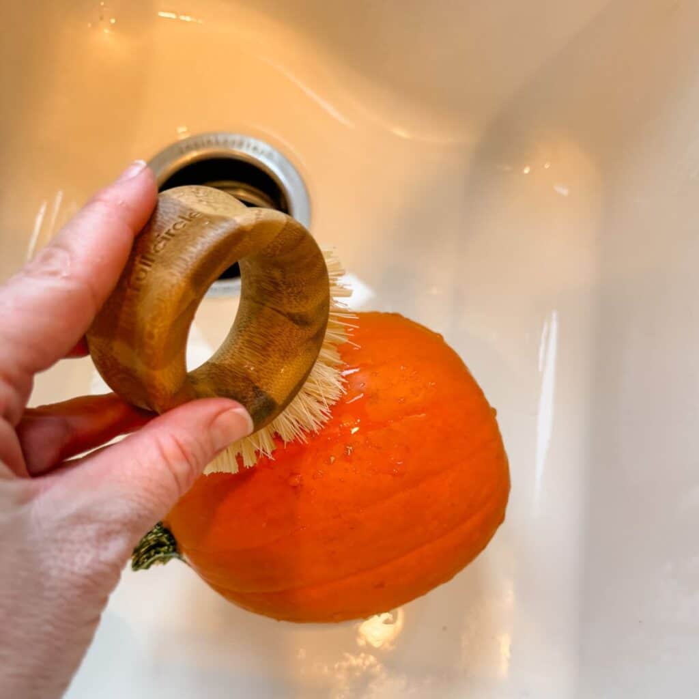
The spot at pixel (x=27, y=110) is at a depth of 552 millimeters.
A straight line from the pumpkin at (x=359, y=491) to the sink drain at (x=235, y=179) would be 276 millimeters long.
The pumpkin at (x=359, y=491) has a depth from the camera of 388 millimeters.
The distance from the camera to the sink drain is 601 millimeters.
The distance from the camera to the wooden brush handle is 299 millimeters.
